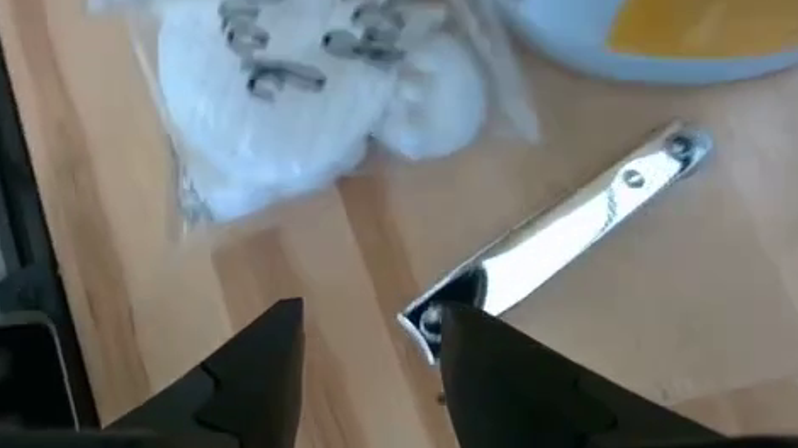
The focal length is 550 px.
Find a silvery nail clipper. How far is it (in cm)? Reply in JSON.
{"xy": [561, 236], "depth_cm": 13.2}
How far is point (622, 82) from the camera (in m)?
0.132
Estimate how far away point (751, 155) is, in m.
0.123
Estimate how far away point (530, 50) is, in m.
0.138
